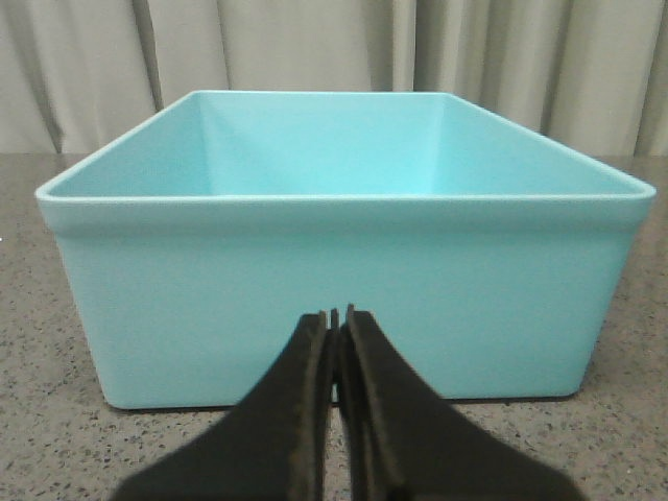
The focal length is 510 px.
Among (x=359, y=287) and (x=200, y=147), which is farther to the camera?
(x=200, y=147)

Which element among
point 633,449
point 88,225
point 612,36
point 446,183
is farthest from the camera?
point 612,36

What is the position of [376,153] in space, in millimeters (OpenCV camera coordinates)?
(40, -71, 496)

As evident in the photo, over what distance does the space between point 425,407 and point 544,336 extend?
0.163 metres

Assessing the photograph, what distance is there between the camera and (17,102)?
63.9 cm

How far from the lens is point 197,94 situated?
0.464 m

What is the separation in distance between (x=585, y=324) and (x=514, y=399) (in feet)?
0.162

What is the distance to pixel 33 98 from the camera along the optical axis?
64.3cm

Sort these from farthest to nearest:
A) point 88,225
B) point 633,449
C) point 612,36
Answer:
1. point 612,36
2. point 633,449
3. point 88,225

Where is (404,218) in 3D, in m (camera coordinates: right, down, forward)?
(0.026, -0.003, 0.192)

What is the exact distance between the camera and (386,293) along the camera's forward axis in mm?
207

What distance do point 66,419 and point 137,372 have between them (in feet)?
0.131

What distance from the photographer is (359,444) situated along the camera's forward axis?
9.0 centimetres

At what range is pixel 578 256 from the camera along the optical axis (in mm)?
203

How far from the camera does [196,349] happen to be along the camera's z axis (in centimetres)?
21.4

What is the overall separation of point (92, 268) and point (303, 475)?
160 mm

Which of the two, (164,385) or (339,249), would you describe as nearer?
(339,249)

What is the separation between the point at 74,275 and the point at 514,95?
2.032 ft

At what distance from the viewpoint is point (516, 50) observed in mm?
662

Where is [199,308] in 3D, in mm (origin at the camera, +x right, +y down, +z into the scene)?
(-54, 32, 205)

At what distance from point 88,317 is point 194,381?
5.1 centimetres

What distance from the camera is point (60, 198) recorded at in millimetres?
182

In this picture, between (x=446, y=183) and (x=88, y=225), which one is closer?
(x=88, y=225)
